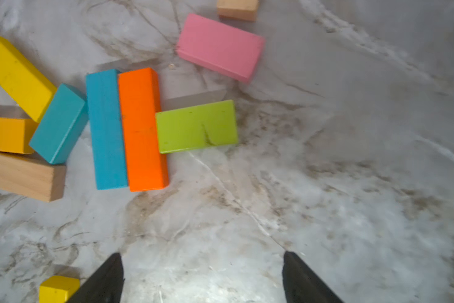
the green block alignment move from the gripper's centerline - left by 0.01 metres, up by 0.03 metres
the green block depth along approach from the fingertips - 0.08 metres
